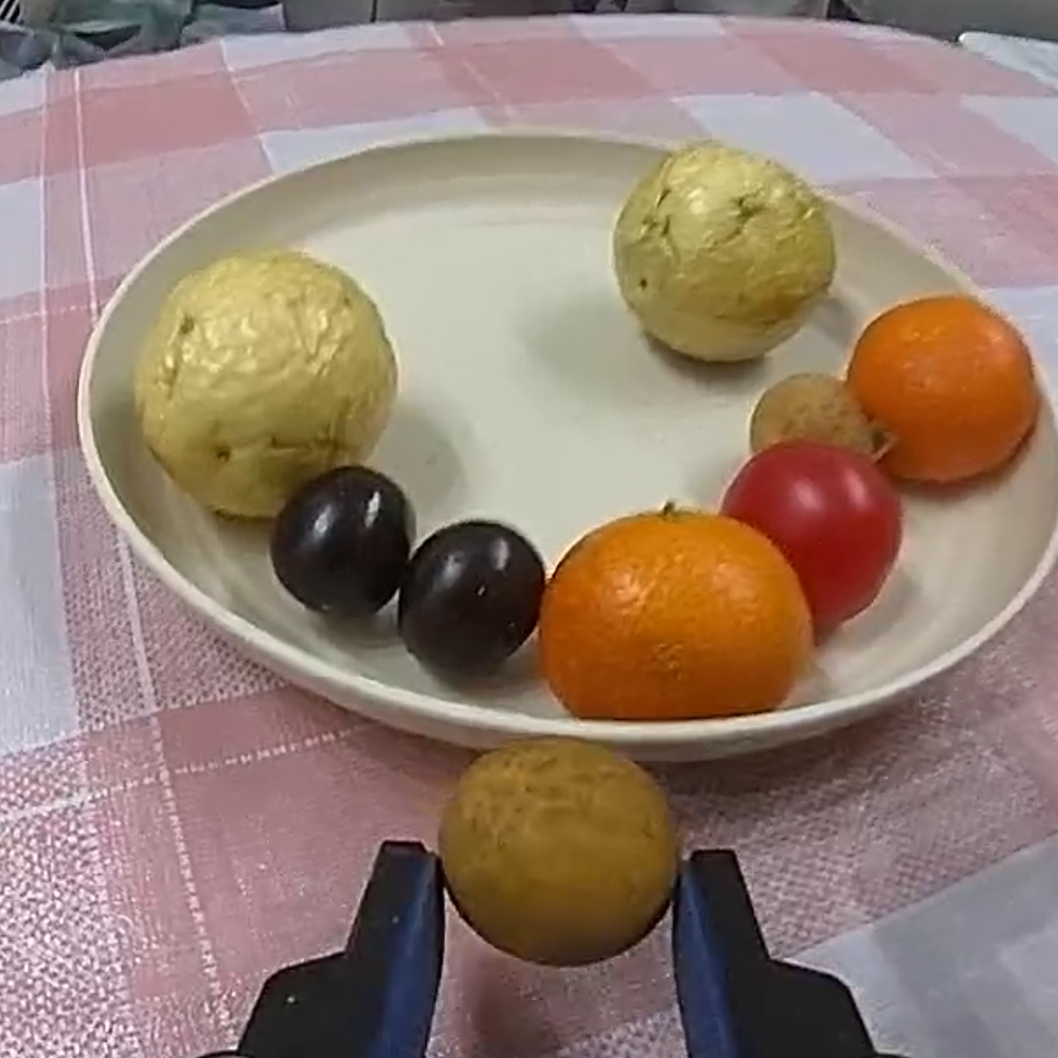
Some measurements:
Could a parallel gripper set to 0.4 in close around the dull yellow-brown fruit seen at (561, 847)? -> no
In this picture, how far from the camera is the dull yellow-brown fruit seen at (561, 847)? -> From where the picture was taken, the dull yellow-brown fruit seen at (561, 847) is about 4.6 in away.
